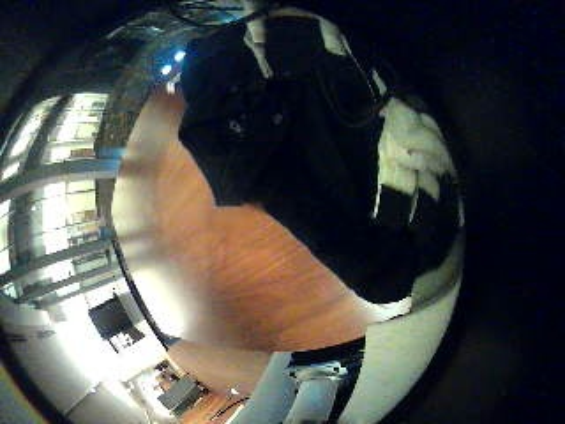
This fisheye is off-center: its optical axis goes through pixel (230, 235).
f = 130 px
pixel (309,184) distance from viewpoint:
9 centimetres
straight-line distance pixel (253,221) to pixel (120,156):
120 centimetres
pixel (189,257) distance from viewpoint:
20 centimetres
